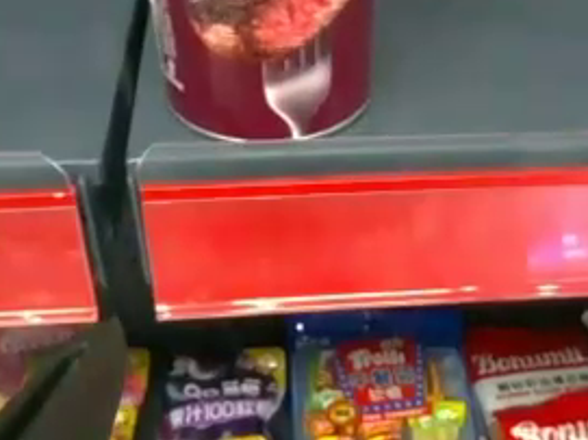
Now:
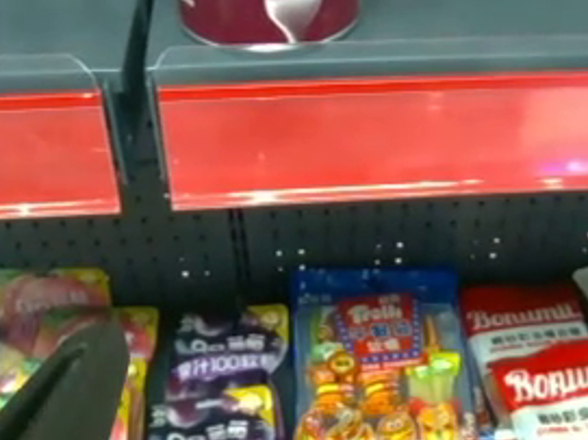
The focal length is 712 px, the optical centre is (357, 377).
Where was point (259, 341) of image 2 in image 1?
[255, 386]
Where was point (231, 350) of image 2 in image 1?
[225, 395]
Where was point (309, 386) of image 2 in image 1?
[307, 437]
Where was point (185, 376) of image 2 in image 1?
[177, 423]
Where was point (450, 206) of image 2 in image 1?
hidden
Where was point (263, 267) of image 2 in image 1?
hidden
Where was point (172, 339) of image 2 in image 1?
[164, 382]
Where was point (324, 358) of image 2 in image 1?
[323, 407]
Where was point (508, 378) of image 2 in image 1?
[516, 430]
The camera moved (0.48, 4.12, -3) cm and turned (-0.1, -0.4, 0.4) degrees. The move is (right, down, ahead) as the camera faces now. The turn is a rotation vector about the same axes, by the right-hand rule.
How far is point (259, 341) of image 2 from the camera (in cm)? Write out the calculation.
Match in image 1: (255, 386)
Lens distortion: small
With the camera's turn undone = (255, 386) rotated by (0.1, 0.4, -0.4) degrees = (260, 385)
Parallax in y = 385 - 341 = 44 px
Pixels from centre = 385 - 377 = 8 px
Depth = (focal length · move down - pixels from centre · move ahead) / parallax = (712 · 4.12 - 8 · (-3)) / 44 = (2933.44 - (-24)) / 44 = 2957.44 / 44 = 67.2 cm
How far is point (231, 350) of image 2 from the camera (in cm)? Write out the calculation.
Match in image 1: (225, 395)
Lens distortion: small
With the camera's turn undone = (225, 395) rotated by (0.1, 0.4, -0.4) degrees = (230, 395)
Parallax in y = 395 - 350 = 45 px
Pixels from centre = 395 - 377 = 18 px
Depth = (focal length · move down - pixels from centre · move ahead) / parallax = (712 · 4.12 - 18 · (-3)) / 45 = (2933.44 - (-54)) / 45 = 2987.44 / 45 = 66.4 cm
